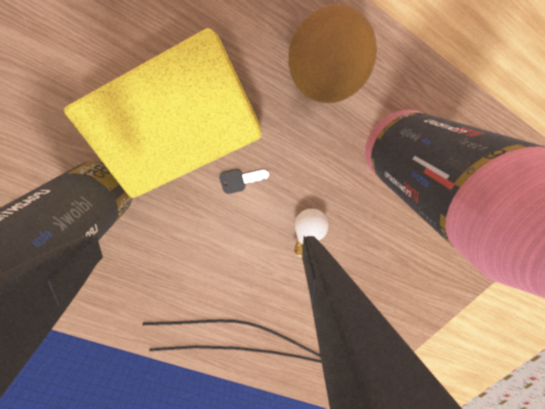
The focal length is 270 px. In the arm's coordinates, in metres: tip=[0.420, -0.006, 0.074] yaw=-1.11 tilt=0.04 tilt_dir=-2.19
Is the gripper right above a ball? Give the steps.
Ball: pixel (332, 54)
Where the gripper would land: (225, 174)
Error right in the picture ~ 0.073 m
Error up in the picture ~ 0.092 m
Picture right, in the arm's axes = (cos(yaw), sin(yaw)) = (cos(-1.11), sin(-1.11)) = (0.445, -0.896)
Picture up, in the arm's axes = (-sin(yaw), cos(yaw)) = (0.896, 0.445)
Move = error right * picture right + error up * picture up = 0.073 * (0.445, -0.896) + 0.092 * (0.896, 0.445) = (0.115, -0.024) m
Target = tip + move = (0.420, -0.006) + (0.115, -0.024) = (0.535, -0.030) m
Length of the move = sqrt(0.115**2 + (-0.024)**2) = 0.117 m
Lined up (within 0.02 m)? 0.117 >= 0.02, so no
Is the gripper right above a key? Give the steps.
Key: pixel (239, 180)
Where the gripper would land: (225, 174)
Error right in the picture ~ 0.012 m
Error up in the picture ~ -0.005 m
Picture right, in the arm's axes = (cos(yaw), sin(yaw)) = (cos(-1.11), sin(-1.11)) = (0.445, -0.896)
Picture up, in the arm's axes = (-sin(yaw), cos(yaw)) = (0.896, 0.445)
Move = error right * picture right + error up * picture up = 0.012 * (0.445, -0.896) + (-0.005) * (0.896, 0.445) = (0.001, -0.013) m
Target = tip + move = (0.420, -0.006) + (0.001, -0.013) = (0.421, -0.019) m
Length of the move = sqrt(0.001**2 + (-0.013)**2) = 0.013 m
Lined up (within 0.02 m)? 0.013 < 0.02, so yes
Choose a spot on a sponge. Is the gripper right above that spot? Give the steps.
Sponge: pixel (168, 115)
Where the gripper would land: (225, 174)
Error right in the picture ~ -0.032 m
Error up in the picture ~ 0.055 m
Picture right, in the arm's axes = (cos(yaw), sin(yaw)) = (cos(-1.11), sin(-1.11)) = (0.445, -0.896)
Picture up, in the arm's axes = (-sin(yaw), cos(yaw)) = (0.896, 0.445)
Move = error right * picture right + error up * picture up = -0.032 * (0.445, -0.896) + 0.055 * (0.896, 0.445) = (0.035, 0.053) m
Target = tip + move = (0.420, -0.006) + (0.035, 0.053) = (0.455, 0.047) m
Length of the move = sqrt(0.035**2 + 0.053**2) = 0.064 m
Lined up (within 0.02 m)? 0.064 >= 0.02, so no
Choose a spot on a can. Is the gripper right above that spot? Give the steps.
Can: pixel (60, 213)
Where the gripper would land: (225, 174)
Error right in the picture ~ -0.090 m
Error up in the picture ~ 0.005 m, after correcting for the viewing angle (in raw pixels, the point is below the landing spot)
Picture right, in the arm's axes = (cos(yaw), sin(yaw)) = (cos(-1.11), sin(-1.11)) = (0.445, -0.896)
Picture up, in the arm's axes = (-sin(yaw), cos(yaw)) = (0.896, 0.445)
Move = error right * picture right + error up * picture up = -0.090 * (0.445, -0.896) + 0.005 * (0.896, 0.445) = (-0.036, 0.083) m
Target = tip + move = (0.420, -0.006) + (-0.036, 0.083) = (0.384, 0.077) m
Length of the move = sqrt((-0.036)**2 + 0.083**2) = 0.090 m
Lined up (within 0.02 m)? 0.090 >= 0.02, so no
